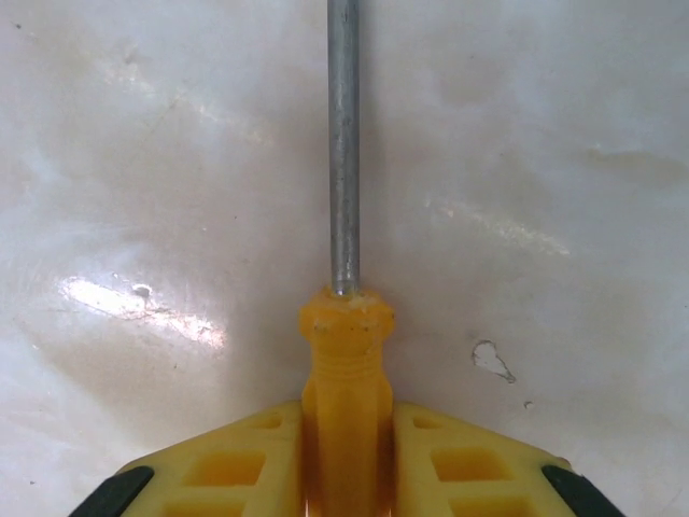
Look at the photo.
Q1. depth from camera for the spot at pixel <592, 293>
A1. Around 3.4 inches.

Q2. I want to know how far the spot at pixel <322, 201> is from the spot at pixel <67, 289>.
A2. Around 2.2 inches.

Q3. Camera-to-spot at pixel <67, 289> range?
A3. Around 3.4 inches.

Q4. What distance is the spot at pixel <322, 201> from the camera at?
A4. Around 3.2 inches.

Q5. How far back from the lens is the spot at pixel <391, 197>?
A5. Around 3.2 inches.

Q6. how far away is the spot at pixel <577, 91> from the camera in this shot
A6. Around 3.0 inches.

